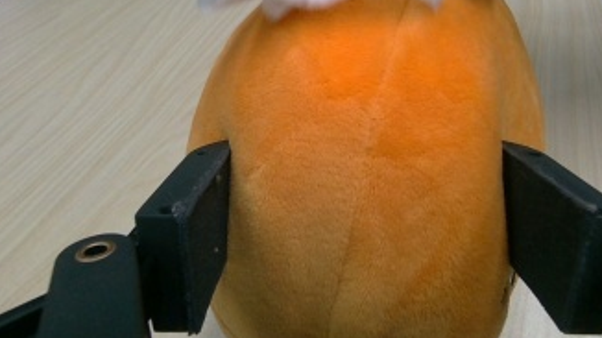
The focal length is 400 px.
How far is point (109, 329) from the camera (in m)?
0.049
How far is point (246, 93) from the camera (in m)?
0.088
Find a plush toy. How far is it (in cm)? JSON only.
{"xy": [368, 95], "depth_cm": 7.8}
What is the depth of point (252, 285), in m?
0.082
